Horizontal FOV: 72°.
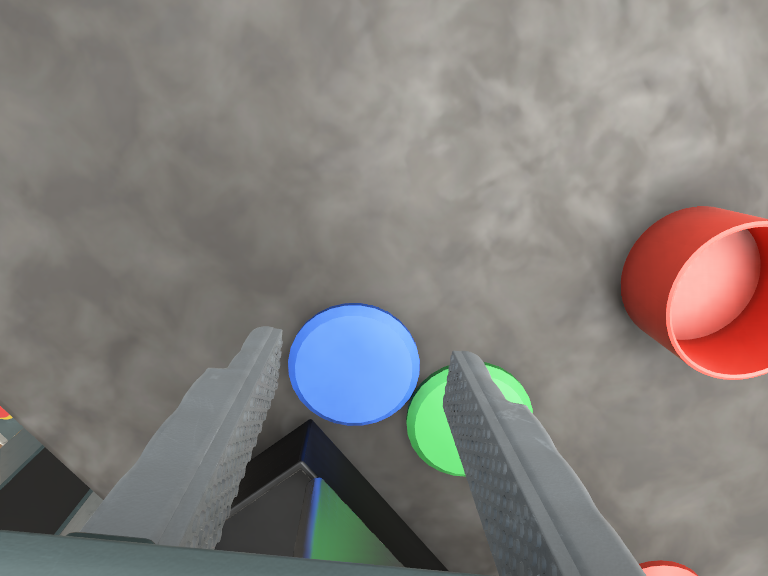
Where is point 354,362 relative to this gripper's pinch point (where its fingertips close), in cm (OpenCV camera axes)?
(-1.1, 1.7, 13.5)

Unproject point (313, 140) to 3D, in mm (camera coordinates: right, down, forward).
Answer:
(-41, -86, 311)

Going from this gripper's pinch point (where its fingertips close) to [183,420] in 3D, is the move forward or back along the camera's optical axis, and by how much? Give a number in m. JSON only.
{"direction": "back", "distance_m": 0.082}

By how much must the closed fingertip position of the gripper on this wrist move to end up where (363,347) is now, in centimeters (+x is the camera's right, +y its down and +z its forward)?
(-0.5, 0.7, 13.2)

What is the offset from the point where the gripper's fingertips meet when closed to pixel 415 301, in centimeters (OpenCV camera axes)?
(2.8, -2.2, 13.5)

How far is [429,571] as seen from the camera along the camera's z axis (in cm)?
7.3

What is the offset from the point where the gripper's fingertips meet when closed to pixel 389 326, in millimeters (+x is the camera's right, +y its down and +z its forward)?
(11, -7, 129)

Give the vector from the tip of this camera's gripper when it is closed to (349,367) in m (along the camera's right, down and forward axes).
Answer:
(-0.015, 0.020, 0.136)

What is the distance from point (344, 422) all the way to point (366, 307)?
81 millimetres

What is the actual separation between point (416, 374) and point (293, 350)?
81 millimetres

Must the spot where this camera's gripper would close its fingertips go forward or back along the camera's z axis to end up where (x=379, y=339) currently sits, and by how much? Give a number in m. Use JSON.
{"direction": "forward", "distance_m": 0.131}

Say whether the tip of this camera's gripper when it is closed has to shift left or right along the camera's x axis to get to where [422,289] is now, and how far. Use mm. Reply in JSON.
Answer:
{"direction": "right", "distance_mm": 32}

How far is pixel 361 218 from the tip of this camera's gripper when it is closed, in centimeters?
14.0

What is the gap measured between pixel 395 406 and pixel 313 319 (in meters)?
0.079

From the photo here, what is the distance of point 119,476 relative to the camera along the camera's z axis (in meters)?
0.373

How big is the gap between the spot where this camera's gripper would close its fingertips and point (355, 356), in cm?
13.5

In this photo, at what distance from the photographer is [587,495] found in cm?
11.8

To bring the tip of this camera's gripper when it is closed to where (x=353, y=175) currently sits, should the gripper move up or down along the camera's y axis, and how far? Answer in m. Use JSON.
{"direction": "up", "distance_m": 0.098}

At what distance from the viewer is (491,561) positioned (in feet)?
1.315

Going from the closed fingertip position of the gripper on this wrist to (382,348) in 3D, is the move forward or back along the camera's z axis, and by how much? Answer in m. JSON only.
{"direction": "forward", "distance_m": 0.133}
